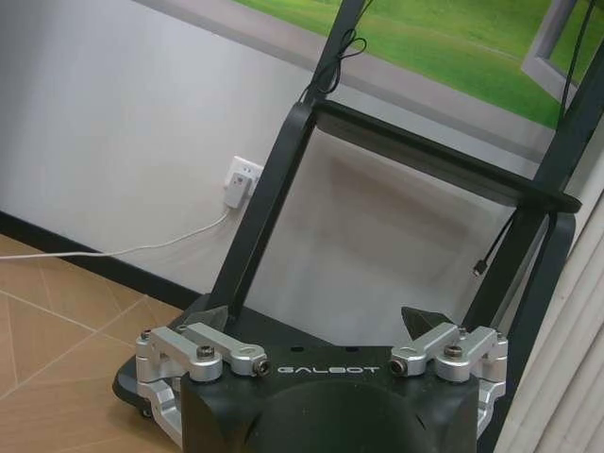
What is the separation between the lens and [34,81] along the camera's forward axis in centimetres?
92.3

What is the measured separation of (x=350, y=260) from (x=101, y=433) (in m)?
0.630

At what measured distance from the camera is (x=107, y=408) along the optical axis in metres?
0.586

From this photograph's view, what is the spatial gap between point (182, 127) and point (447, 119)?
64.9cm

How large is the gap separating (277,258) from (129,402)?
0.496 metres

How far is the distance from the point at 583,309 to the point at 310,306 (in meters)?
0.604

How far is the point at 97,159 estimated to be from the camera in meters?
0.944

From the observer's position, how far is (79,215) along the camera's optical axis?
967 millimetres

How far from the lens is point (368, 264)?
94.7 centimetres

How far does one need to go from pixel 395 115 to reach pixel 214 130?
445mm

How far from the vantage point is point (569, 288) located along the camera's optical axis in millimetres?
777

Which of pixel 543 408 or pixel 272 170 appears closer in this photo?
pixel 272 170

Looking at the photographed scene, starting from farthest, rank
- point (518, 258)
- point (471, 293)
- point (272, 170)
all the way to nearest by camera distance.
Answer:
point (471, 293) → point (518, 258) → point (272, 170)

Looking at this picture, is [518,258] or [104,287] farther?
[104,287]

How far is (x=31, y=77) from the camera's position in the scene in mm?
923

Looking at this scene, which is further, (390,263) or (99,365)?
(390,263)

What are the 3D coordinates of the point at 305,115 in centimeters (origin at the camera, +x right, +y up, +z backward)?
(1.3, 20.9, -67.0)

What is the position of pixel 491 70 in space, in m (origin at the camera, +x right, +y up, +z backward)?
(0.454, 0.377, -0.861)

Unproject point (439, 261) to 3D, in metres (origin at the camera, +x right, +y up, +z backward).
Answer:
(0.358, -0.080, -0.935)

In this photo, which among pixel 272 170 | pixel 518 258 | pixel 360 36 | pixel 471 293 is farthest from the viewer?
pixel 471 293

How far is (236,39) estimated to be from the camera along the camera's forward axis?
0.883 metres

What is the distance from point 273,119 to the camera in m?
0.906

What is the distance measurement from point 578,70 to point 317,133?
0.618 m
